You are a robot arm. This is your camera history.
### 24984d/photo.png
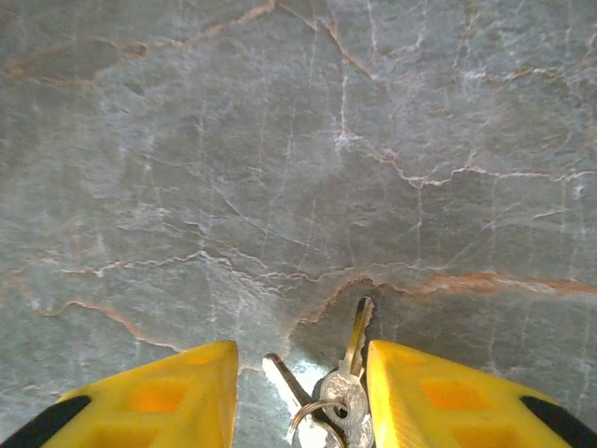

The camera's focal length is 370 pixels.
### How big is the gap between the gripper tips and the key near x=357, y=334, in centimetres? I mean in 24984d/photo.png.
2.4 cm

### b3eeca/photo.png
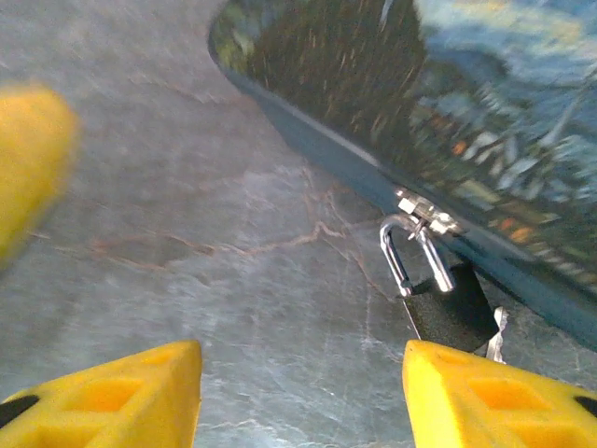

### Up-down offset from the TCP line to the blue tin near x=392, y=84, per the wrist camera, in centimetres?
up: 6.3 cm

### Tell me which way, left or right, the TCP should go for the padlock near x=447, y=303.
right

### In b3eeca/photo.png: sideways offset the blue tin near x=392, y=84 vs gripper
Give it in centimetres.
right: 2.3 cm

